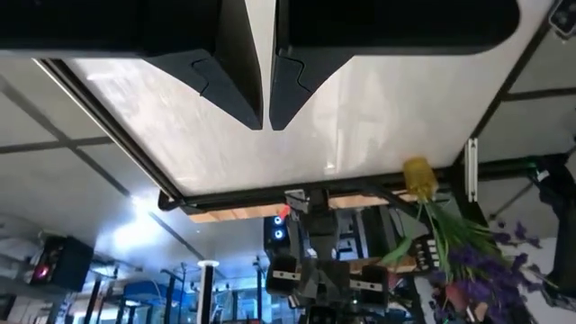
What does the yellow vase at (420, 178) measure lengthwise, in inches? 4.4 inches
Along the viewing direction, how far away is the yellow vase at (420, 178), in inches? 27.4 inches
